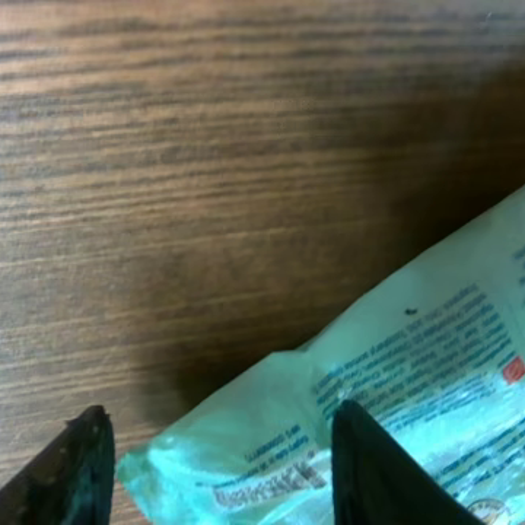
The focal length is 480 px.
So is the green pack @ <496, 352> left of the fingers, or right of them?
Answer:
right
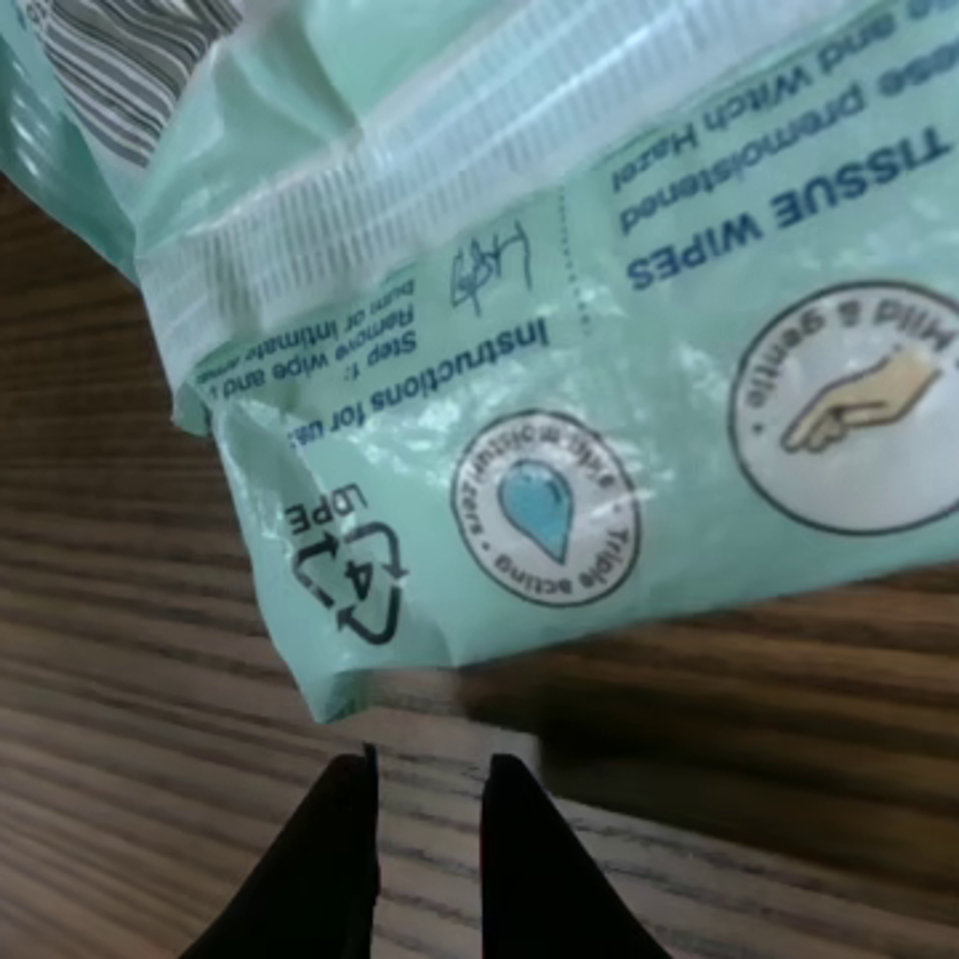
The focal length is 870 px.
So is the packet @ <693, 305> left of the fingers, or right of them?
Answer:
right
